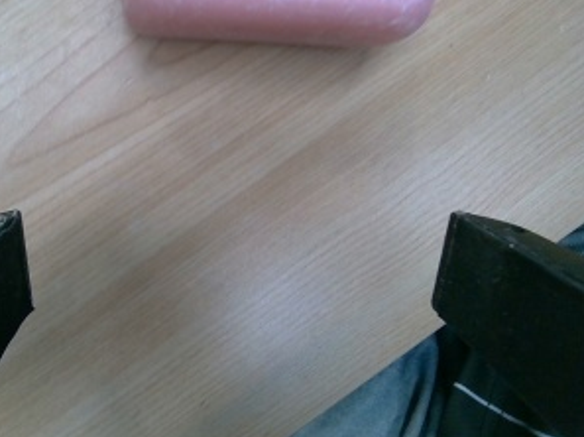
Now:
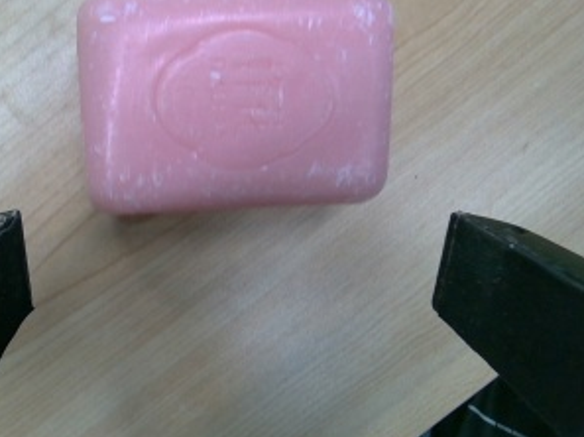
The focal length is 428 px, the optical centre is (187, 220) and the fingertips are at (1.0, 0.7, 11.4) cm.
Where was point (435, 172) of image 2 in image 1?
[470, 42]
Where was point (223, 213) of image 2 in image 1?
[267, 55]
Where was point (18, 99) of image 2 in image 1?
out of view
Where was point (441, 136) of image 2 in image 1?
[478, 4]
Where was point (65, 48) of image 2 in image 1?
out of view
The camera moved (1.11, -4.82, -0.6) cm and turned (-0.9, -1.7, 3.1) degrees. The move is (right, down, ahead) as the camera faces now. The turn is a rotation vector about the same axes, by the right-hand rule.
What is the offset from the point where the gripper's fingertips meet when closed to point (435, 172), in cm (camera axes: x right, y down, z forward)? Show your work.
In image 1: (470, 42)
Lens distortion: small
Corrected for the turn = (470, 42) rotated by (0.9, 1.7, -3.1) degrees = (480, 15)
Disparity in y = 15 - 172 = -157 px
Pixels from centre = 15 - 220 = -205 px
Depth = (focal length * move down - pixels from centre * move ahead) / disparity = (428 * (-4.82) - (-205) * (-0.6)) / (-157) = (-2062.96 - 123) / (-157) = -2185.96 / (-157) = 13.9 cm
Right of the camera = (x - centre x) * depth / focal length = (435 - 187) * 13.9 / 428 = 8.1 cm
Down from the camera = (y - centre y) * depth / focal length = (172 - 220) * 13.9 / 428 = -1.6 cm
Offset = (right, down, depth) - fingertips = (8.1, -1.6, 13.9) - (1.0, 0.7, 11.4) = (7.1, -2.3, 2.5) cm
Is that point where the fingertips would close? no
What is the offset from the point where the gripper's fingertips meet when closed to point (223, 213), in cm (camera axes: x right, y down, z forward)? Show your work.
In image 1: (267, 55)
Lens distortion: small
Corrected for the turn = (267, 55) rotated by (0.9, 1.7, -3.1) degrees = (271, 42)
Disparity in y = 42 - 213 = -171 px
Pixels from centre = 42 - 220 = -178 px
Depth = (focal length * move down - pixels from centre * move ahead) / disparity = (428 * (-4.82) - (-178) * (-0.6)) / (-171) = (-2062.96 - 106.8) / (-171) = -2169.76 / (-171) = 12.7 cm
Right of the camera = (x - centre x) * depth / focal length = (223 - 187) * 12.7 / 428 = 1.1 cm
Down from the camera = (y - centre y) * depth / focal length = (213 - 220) * 12.7 / 428 = -0.2 cm
Offset = (right, down, depth) - fingertips = (1.1, -0.2, 12.7) - (1.0, 0.7, 11.4) = (0.1, -0.9, 1.3) cm
Is that point where the fingertips would close? no
